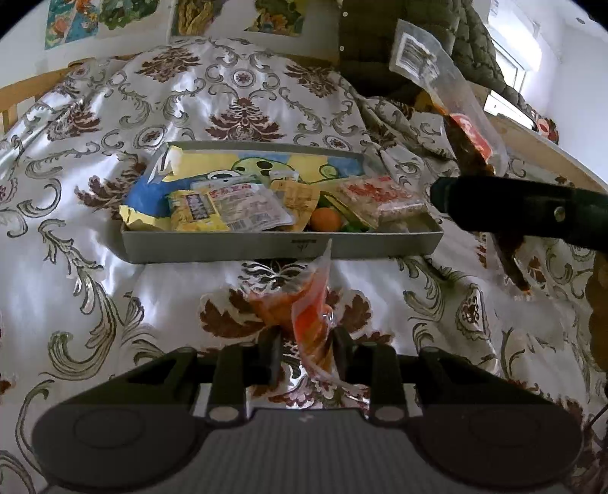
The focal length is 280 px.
Looking at pixel (443,315) and pixel (89,260), the camera sits closer to pixel (89,260).
In camera coordinates, pixel (122,79) has a depth of 44 centimetres.
The estimated distance from pixel (89,260) to pixel (122,79) is 55 centimetres.
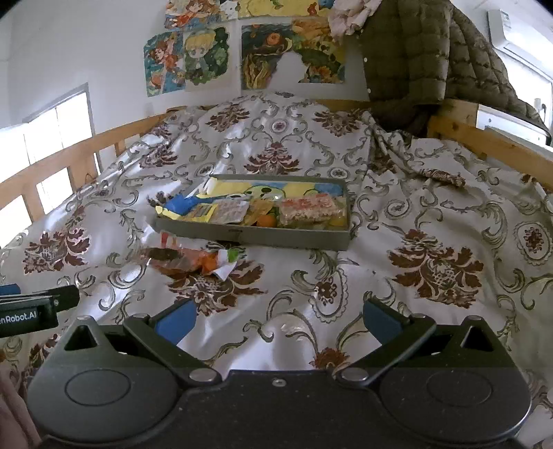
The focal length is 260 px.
Looking at pixel (107,240) and pixel (397,132), the camera sits closer to pixel (107,240).
In camera coordinates, pixel (296,440) has a depth of 4 centimetres.
The estimated distance from pixel (107,240) to pixel (293,98) is 84 centimetres.
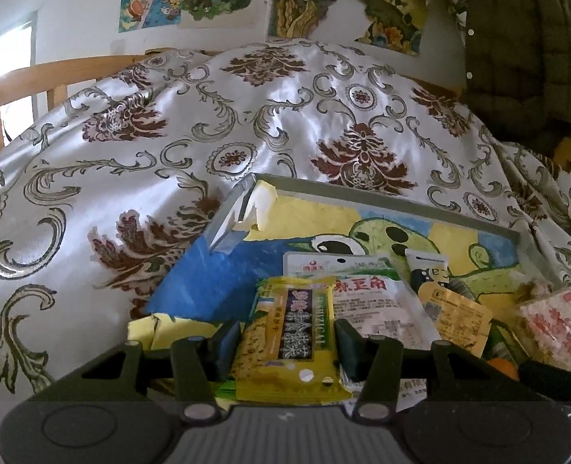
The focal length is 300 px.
Looking at pixel (438,158) and pixel (215,34), the camera sits closer to pixel (438,158).
In camera coordinates, pixel (209,209) has a depth of 30 centimetres.
The estimated distance from pixel (262,8) to pixel (209,209) is 87 centimetres.
